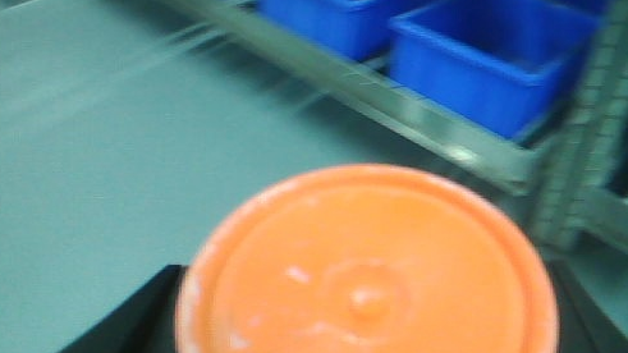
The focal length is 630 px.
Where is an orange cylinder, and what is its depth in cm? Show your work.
Pixel: (366, 307)
Opposite edges: (175, 311), (557, 311)
Apparent span = 557 - 175 = 382 px
Physical span ~ 5.4 cm
Depth = focal length * physical span / apparent span = 630 * 5.4 / 382 = 8.9 cm
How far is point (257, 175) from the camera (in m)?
1.676
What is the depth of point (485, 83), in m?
1.270
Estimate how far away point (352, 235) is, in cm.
10.0
